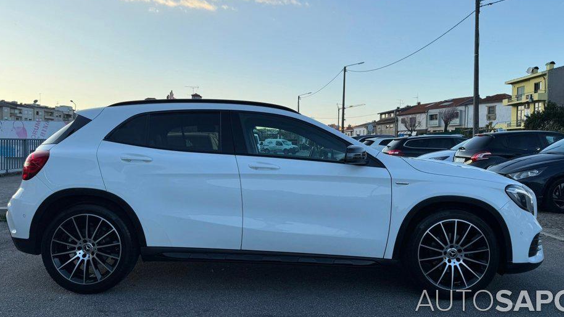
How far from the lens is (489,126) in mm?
57504

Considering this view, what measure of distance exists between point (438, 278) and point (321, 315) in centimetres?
111

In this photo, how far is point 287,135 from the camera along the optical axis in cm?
371

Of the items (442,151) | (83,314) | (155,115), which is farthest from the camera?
(442,151)

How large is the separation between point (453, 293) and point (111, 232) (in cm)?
294

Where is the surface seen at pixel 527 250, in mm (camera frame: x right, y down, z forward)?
(2038, 764, 3535)

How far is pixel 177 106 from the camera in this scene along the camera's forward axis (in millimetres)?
3771

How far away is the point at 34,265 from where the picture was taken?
4300 mm

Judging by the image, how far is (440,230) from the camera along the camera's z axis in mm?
3548

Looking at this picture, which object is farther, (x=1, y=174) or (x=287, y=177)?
(x=1, y=174)

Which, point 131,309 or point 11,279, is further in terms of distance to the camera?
point 11,279

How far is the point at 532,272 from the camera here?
4329 mm

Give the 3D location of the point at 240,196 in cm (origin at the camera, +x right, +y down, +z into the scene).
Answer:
(-34, 31, 346)

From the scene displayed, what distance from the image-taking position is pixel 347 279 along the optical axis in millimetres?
4085

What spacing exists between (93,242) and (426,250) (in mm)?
2833

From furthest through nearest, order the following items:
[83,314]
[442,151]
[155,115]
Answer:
[442,151], [155,115], [83,314]

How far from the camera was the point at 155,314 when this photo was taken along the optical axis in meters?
3.19

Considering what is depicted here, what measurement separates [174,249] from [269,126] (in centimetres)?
134

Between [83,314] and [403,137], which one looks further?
[403,137]

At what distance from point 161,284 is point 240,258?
2.88 ft

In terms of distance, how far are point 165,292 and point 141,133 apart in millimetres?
1410

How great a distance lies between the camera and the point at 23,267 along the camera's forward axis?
13.9 feet

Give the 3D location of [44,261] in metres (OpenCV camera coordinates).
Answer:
(-2.04, 0.89, 3.56)
